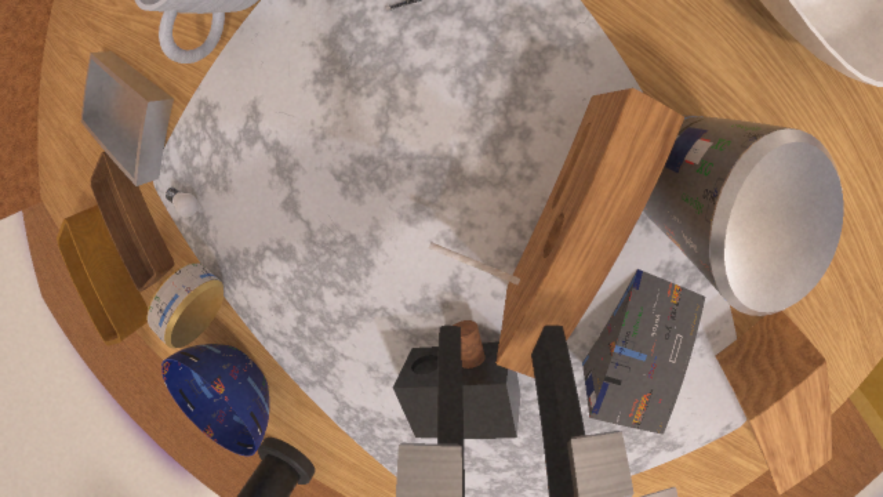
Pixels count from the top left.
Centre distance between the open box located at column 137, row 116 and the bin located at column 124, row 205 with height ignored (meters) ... 0.131
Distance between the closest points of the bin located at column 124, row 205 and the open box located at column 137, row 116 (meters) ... 0.007
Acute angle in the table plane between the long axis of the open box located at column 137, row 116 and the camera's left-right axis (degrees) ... 31
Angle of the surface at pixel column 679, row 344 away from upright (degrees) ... 56
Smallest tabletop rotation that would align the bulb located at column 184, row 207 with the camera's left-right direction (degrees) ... 25
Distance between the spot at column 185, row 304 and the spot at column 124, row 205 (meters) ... 0.165
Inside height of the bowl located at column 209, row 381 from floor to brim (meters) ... 0.069
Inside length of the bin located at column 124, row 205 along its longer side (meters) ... 0.158
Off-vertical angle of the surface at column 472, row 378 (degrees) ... 2
